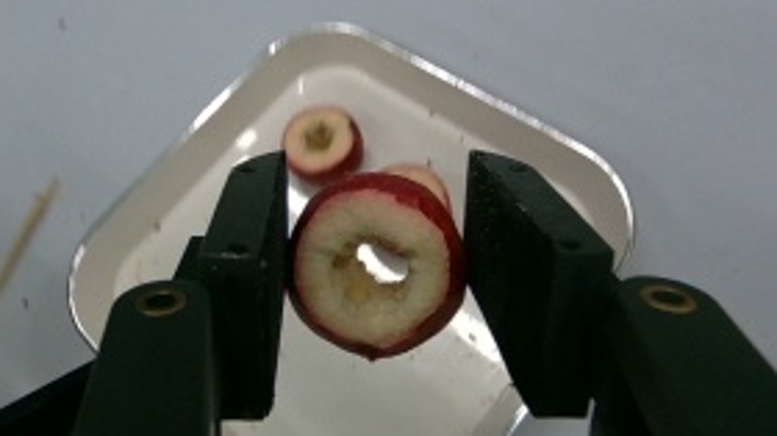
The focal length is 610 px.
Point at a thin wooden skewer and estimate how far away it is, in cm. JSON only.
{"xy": [43, 201], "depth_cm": 25.7}
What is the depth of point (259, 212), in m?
0.078
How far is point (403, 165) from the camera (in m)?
0.216
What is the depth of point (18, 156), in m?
0.273
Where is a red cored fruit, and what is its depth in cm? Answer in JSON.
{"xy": [378, 212], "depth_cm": 8.3}
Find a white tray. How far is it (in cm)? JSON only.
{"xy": [387, 426], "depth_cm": 18.0}
